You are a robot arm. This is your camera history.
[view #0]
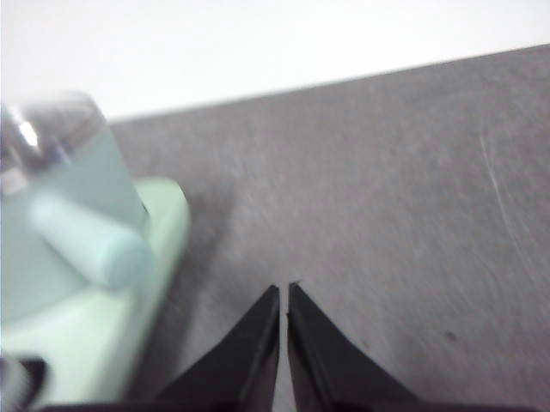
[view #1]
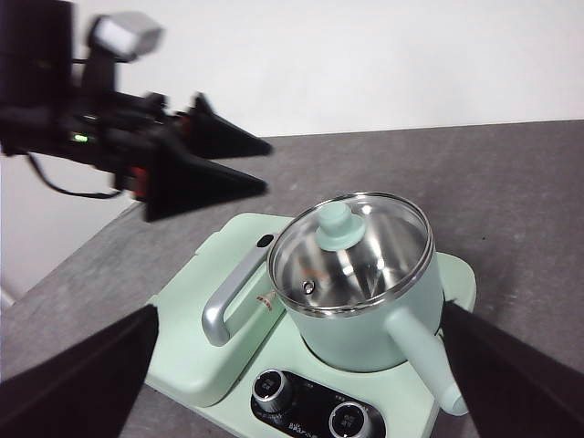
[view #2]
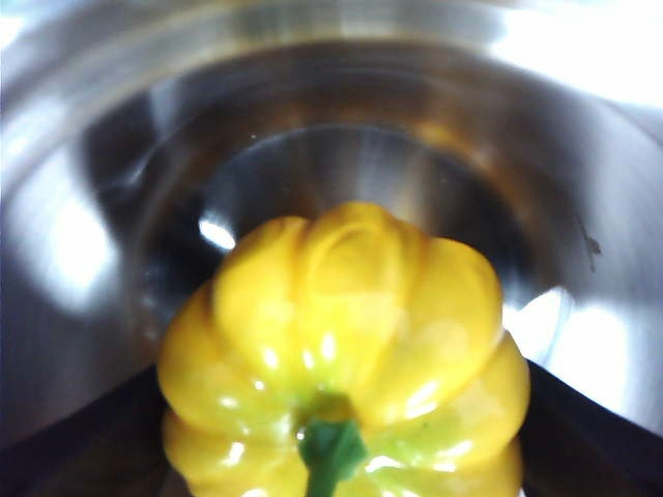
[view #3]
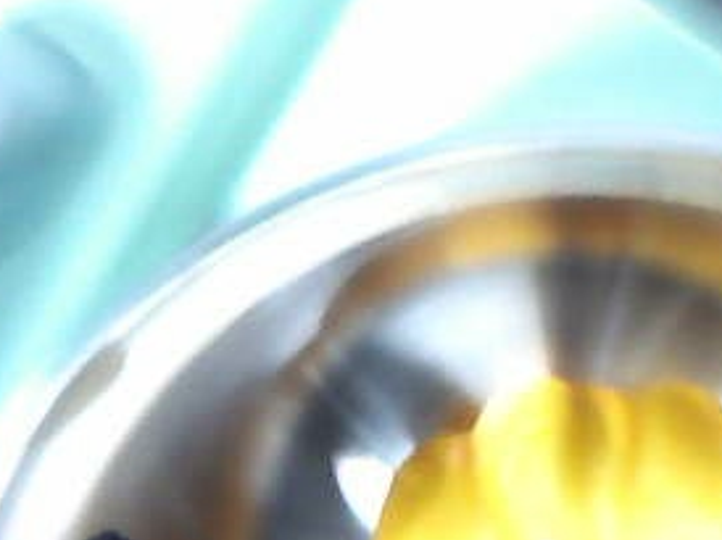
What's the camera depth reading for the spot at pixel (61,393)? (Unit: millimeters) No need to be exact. 149 millimetres.
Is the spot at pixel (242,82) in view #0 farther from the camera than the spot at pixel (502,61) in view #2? Yes.
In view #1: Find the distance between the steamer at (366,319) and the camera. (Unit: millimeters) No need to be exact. 335 millimetres.
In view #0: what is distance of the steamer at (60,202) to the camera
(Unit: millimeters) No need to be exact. 231 millimetres.
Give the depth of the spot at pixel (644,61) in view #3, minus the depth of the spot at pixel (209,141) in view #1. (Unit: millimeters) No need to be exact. -175 millimetres.
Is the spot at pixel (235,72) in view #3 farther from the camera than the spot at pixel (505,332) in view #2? Yes.
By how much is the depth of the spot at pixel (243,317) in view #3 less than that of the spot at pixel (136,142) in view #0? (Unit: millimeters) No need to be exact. 431 millimetres.
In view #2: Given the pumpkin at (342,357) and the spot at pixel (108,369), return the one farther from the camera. The spot at pixel (108,369).
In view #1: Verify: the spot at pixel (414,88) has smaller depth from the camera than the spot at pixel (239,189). No.
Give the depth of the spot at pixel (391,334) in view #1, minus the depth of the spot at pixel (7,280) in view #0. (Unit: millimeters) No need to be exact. 108 millimetres.
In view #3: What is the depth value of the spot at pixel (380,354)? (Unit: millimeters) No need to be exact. 203 millimetres.
